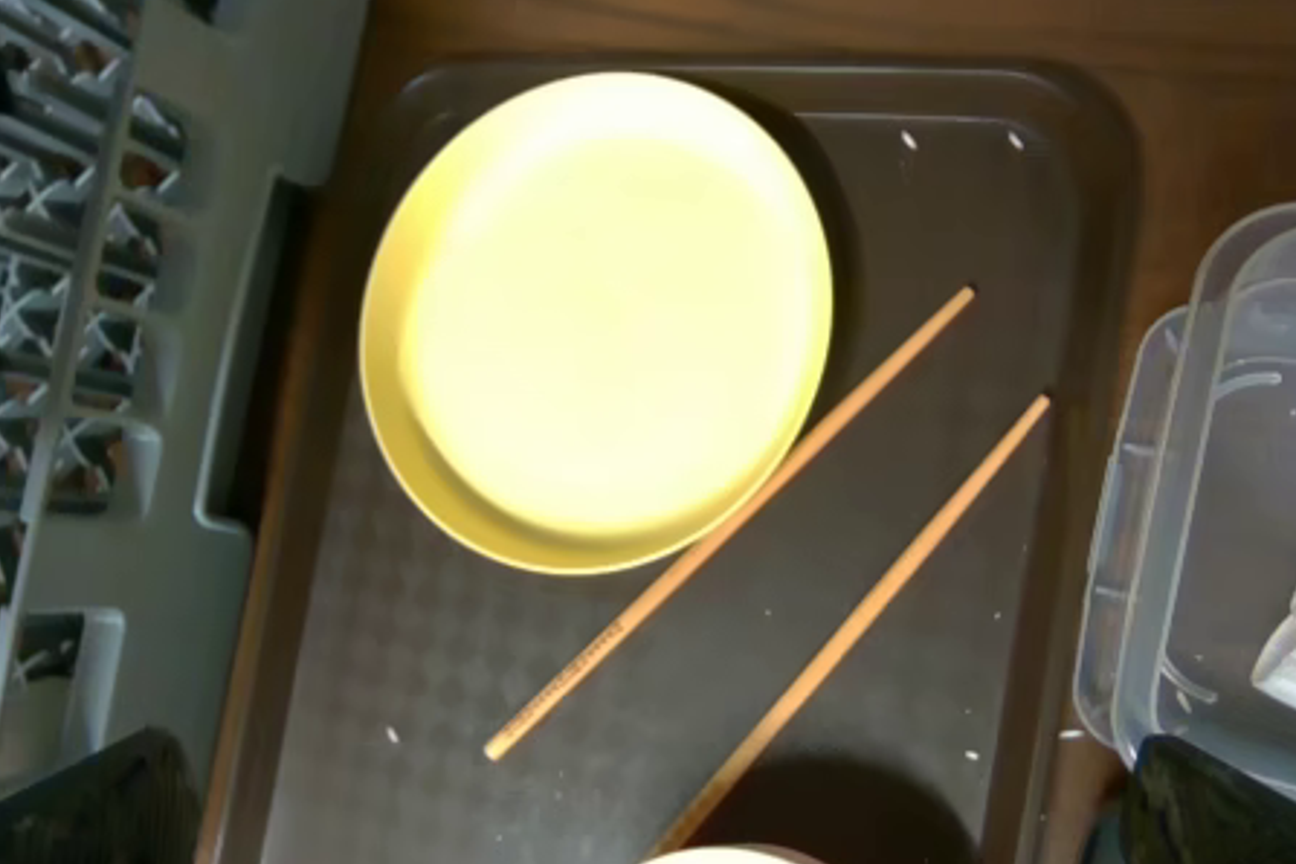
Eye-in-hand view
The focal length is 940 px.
Question: Please work out how wide the plate at (592, 331) is. (in cm)
Answer: about 18.5 centimetres

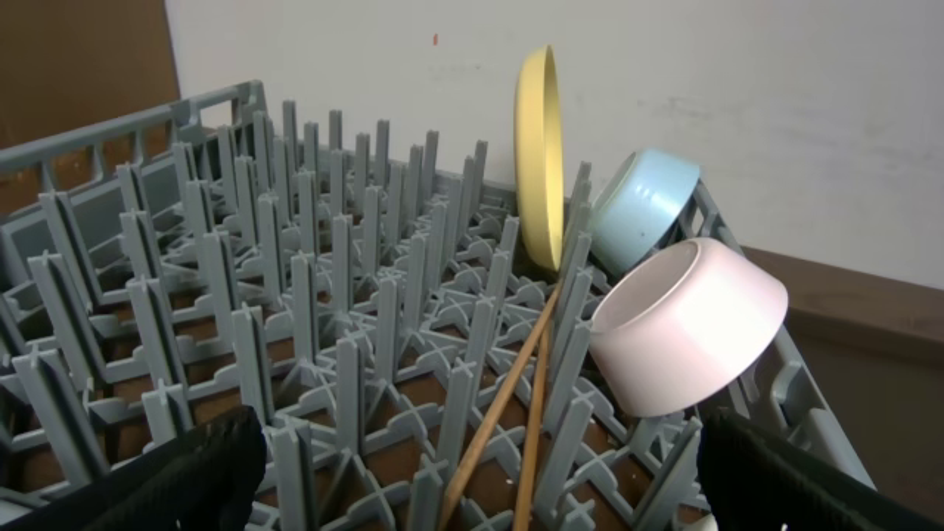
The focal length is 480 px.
Question: Please work out how wide the white bowl at (689, 314) is. (in cm)
Answer: about 10.2 centimetres

